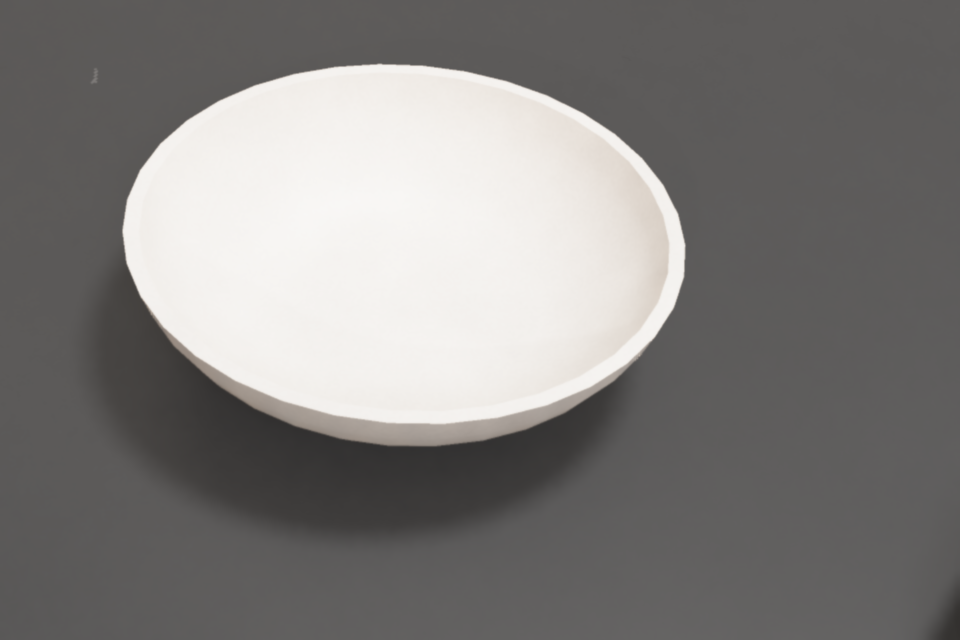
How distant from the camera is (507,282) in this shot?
357 mm

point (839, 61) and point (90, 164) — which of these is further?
point (839, 61)

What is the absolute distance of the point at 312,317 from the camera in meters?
0.344

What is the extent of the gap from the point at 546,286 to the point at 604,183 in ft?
0.083

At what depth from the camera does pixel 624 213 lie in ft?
1.158

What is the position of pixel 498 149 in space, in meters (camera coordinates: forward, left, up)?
(0.372, -0.004, 0.037)

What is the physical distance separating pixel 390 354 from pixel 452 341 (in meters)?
0.013

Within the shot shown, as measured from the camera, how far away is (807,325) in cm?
36.1

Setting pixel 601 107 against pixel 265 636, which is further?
pixel 601 107

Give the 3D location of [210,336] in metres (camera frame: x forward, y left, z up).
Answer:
(0.328, 0.052, -0.003)

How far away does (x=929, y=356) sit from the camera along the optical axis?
1.172 feet

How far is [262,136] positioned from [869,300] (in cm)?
13.6

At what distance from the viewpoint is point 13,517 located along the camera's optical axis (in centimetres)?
30.5

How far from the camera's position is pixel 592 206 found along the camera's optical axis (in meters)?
0.360

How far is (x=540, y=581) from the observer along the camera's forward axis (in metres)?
0.304

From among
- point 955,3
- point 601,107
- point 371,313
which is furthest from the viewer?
point 955,3

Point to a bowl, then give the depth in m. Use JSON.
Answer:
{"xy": [403, 252], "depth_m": 0.362}

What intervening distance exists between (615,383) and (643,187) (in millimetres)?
41
